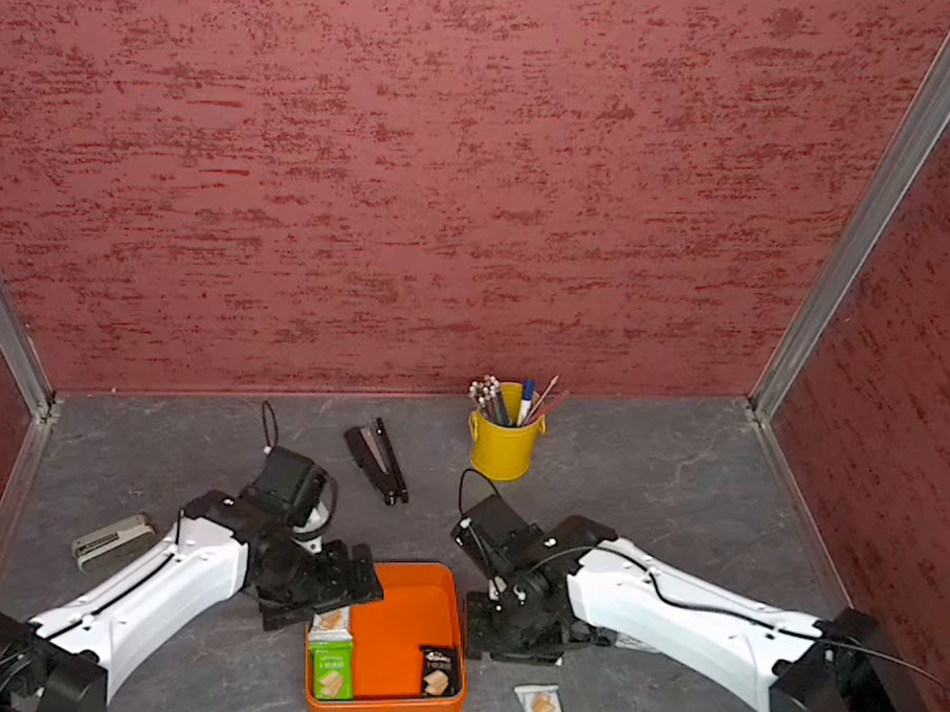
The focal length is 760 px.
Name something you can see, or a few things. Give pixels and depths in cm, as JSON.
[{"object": "green cookie pack bottom", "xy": [333, 661], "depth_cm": 91.2}, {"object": "yellow pen cup", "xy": [502, 452], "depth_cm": 111.3}, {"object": "pens in cup", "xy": [520, 401], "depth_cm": 109.6}]
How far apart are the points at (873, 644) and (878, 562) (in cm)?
64.1
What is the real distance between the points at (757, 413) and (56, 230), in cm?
112.1
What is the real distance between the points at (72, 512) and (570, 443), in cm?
75.5
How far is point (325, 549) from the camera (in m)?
0.810
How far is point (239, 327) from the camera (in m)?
1.165
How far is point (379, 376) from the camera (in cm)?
125.1
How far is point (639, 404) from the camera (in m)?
1.241
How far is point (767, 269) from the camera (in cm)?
108.8
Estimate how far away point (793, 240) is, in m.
1.046
